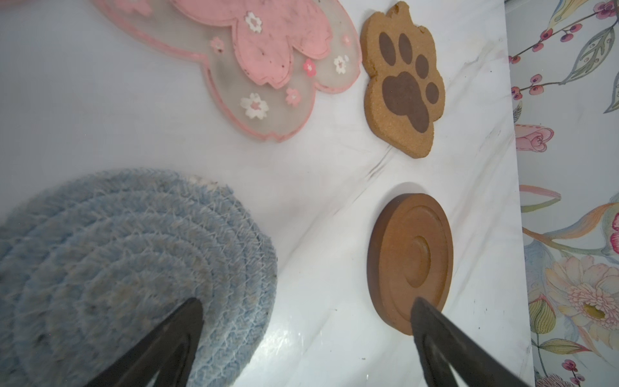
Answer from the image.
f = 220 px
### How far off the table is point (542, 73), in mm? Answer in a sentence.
Its height is 25 millimeters.

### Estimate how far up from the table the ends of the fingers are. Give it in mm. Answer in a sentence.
The tips are 35 millimeters up.

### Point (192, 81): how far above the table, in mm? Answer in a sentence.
Its height is 0 millimeters.

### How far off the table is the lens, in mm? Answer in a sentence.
The camera is at 117 millimeters.

